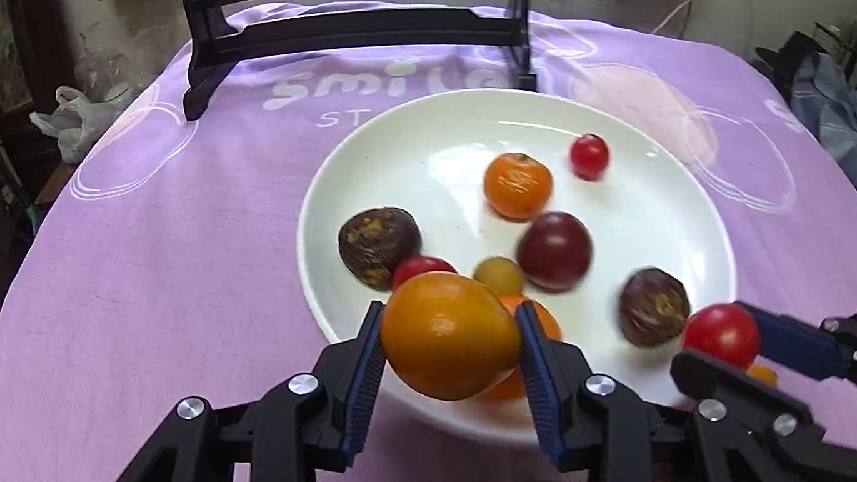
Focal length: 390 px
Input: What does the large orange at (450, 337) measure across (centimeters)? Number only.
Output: 3.4
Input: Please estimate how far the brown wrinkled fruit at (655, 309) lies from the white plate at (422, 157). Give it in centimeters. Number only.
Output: 18.0
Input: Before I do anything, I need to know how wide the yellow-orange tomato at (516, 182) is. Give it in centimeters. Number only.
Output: 4.0
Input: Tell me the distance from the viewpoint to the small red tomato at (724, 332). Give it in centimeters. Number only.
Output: 10.1
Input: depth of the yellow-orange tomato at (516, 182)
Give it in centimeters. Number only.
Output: 21.9
